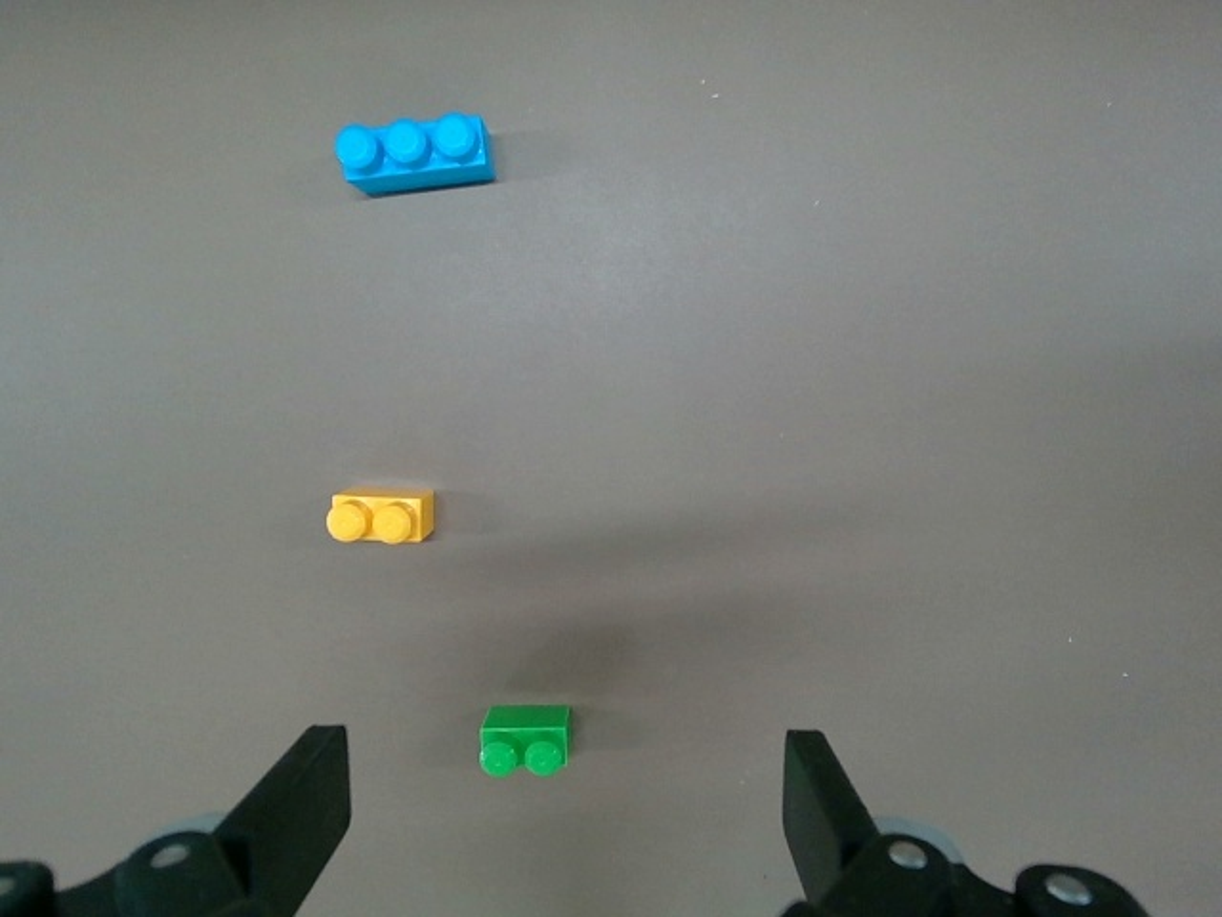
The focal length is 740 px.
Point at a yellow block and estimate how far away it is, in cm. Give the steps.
Position in the image: (384, 516)
Edge pixels: (327, 516), (432, 516)
Apparent span = 432 − 327 = 105 px
True span ≈ 7.0 cm
Depth = focal length × true span ÷ apparent span = 740 × 7.0 ÷ 105 = 49.3 cm
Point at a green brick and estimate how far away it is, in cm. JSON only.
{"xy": [526, 734], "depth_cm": 53.5}
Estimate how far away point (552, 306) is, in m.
0.529
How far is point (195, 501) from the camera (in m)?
0.550
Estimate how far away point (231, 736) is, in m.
0.578
